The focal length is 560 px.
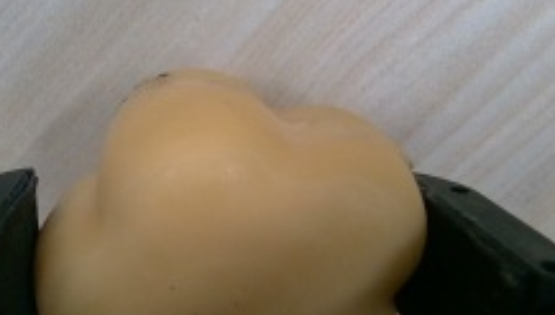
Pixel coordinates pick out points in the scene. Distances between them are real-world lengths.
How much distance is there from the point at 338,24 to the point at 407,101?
0.072 ft

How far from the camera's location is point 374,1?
0.395ft

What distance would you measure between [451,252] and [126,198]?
0.048 metres

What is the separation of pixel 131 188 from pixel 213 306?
2.0 centimetres

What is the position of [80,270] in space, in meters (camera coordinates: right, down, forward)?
(-0.028, 0.016, 0.074)

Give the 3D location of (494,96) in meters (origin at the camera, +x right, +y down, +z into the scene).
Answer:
(0.044, -0.012, 0.128)

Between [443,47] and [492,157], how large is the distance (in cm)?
2.6

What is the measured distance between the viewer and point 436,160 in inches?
5.02

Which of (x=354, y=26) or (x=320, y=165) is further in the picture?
(x=354, y=26)

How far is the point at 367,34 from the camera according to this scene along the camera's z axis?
4.77 inches

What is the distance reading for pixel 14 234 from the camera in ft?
0.257

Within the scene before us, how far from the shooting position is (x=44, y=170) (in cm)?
11.4

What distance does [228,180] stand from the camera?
0.073 meters

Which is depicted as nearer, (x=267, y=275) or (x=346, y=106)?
(x=267, y=275)

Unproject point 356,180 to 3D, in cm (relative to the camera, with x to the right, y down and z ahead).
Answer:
(1.1, 0.3, 8.1)

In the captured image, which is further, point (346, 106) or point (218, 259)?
point (346, 106)

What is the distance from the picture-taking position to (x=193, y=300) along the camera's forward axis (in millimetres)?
74

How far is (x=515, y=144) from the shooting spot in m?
0.130

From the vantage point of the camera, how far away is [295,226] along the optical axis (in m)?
0.076

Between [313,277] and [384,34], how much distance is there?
2.46 inches
